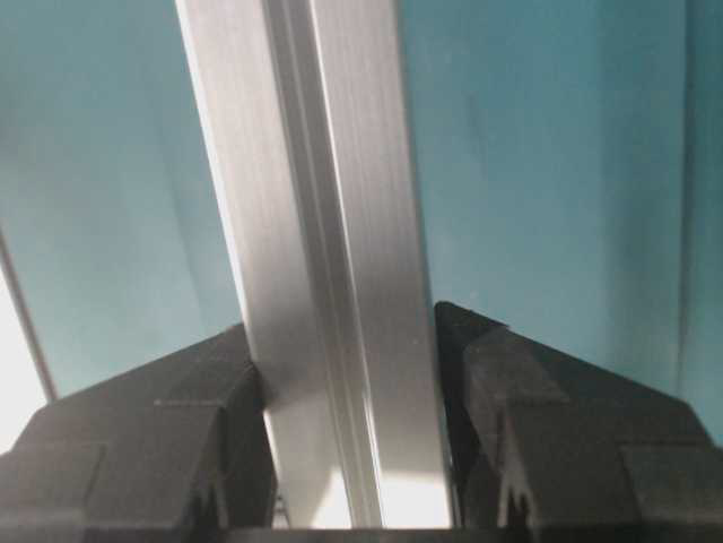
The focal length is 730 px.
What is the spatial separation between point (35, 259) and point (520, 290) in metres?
0.34

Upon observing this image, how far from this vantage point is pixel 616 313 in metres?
0.49

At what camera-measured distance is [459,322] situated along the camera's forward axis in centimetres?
12.3

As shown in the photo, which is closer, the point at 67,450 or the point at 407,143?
the point at 67,450

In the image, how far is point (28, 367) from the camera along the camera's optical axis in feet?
1.81

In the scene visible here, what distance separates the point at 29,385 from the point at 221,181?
51.4cm

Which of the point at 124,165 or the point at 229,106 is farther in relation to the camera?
the point at 124,165

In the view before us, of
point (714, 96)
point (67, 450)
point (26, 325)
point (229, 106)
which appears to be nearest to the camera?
point (67, 450)

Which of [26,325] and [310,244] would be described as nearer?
[310,244]

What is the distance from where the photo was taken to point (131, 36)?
0.46 meters

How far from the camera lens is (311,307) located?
0.11 meters

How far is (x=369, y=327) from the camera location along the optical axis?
11.3 centimetres

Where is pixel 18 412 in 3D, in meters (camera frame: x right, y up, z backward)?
(-0.262, -0.101, -0.568)

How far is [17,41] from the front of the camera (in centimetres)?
46.5

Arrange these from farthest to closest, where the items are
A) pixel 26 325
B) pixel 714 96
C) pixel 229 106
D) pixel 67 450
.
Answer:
pixel 26 325
pixel 714 96
pixel 229 106
pixel 67 450

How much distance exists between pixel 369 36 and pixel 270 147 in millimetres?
20

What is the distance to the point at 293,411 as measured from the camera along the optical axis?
0.12 m

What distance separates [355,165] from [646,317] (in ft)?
1.43

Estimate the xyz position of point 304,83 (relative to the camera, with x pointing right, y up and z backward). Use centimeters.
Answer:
(-0.7, 2.8, -10.2)

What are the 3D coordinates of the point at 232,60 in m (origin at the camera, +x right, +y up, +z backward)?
(-0.017, 0.030, -0.099)

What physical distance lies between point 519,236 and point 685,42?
0.15 metres

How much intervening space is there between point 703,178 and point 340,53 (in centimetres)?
41.4

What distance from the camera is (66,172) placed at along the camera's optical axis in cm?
49.6
